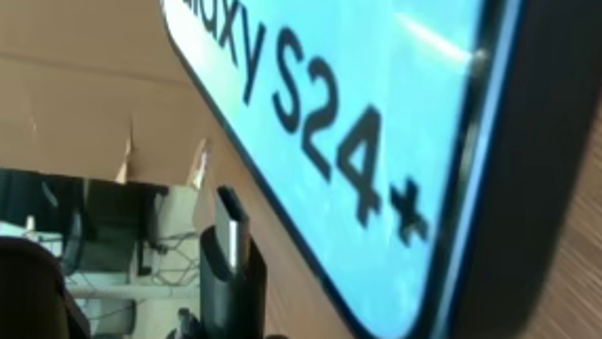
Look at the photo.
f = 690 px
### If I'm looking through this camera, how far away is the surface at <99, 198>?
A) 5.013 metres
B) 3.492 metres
B) 3.492 metres

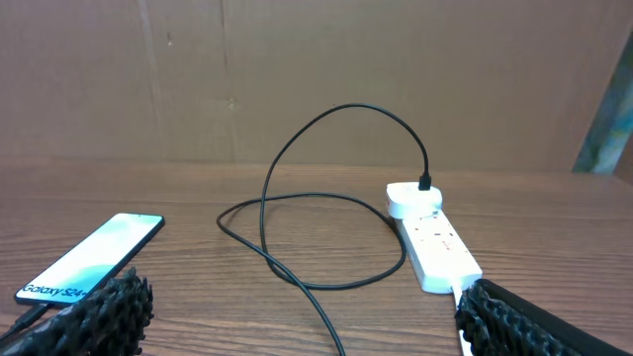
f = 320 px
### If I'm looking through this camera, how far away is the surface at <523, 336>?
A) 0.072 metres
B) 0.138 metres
A) 0.072 metres

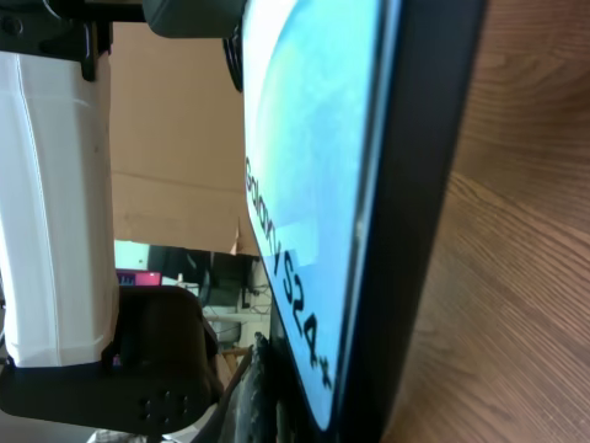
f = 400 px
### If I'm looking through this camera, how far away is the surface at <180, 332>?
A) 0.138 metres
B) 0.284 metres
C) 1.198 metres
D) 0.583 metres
B) 0.284 metres

